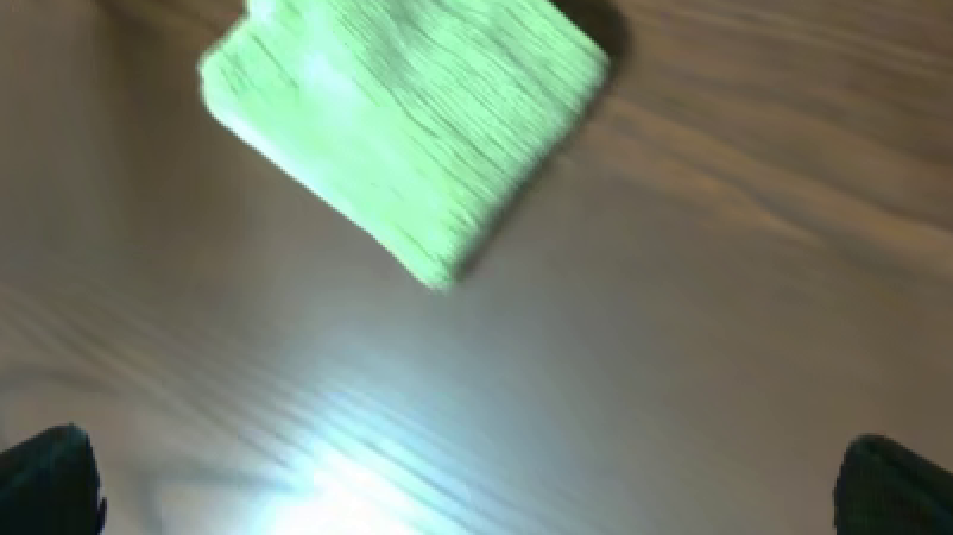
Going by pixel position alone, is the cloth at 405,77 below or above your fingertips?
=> above
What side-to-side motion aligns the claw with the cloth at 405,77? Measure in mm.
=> left: 24mm
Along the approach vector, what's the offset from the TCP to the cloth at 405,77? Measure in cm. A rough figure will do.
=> around 24cm
